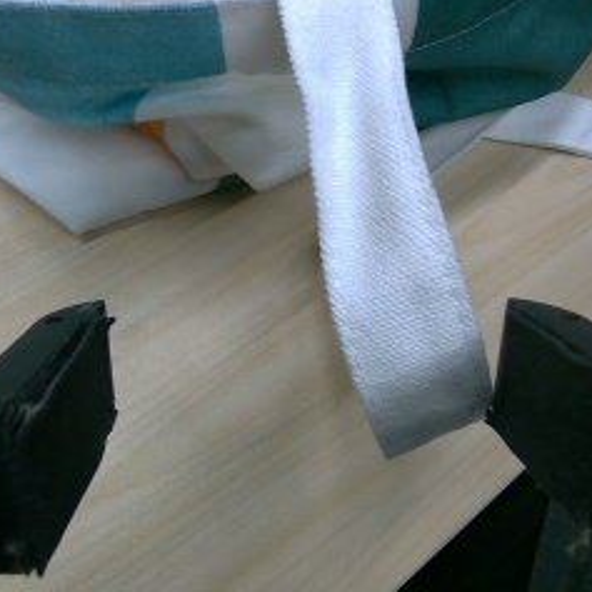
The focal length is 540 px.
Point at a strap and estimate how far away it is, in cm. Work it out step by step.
Pixel: (403, 315)
Edge pixels: (320, 228), (436, 198)
Apparent size = sqrt((436 - 320)^2 + (228 - 198)^2) = 120 px
Physical size ≈ 2.2 cm
Distance from the camera = focal length * physical size / apparent size = 540 * 2.2 / 120 = 9.9 cm
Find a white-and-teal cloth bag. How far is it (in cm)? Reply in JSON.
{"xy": [136, 98], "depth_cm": 13.7}
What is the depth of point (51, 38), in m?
0.113
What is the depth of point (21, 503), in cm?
6.7
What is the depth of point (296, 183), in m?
0.200
